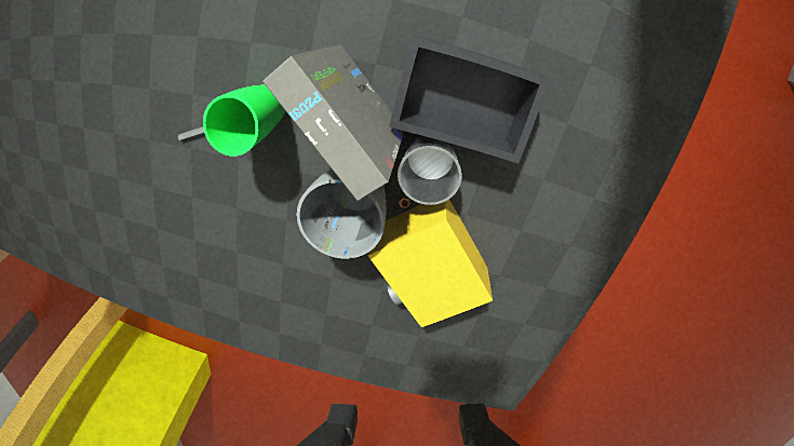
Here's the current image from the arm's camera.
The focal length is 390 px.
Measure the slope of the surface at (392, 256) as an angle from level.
0°.
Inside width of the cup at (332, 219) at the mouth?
0.065 m.
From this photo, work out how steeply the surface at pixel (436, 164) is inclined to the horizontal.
0°.
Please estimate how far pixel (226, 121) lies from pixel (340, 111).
0.131 m.
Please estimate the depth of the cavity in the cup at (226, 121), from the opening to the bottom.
0.069 m.
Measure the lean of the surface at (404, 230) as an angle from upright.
0°.
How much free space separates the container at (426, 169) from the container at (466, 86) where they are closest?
0.005 m.
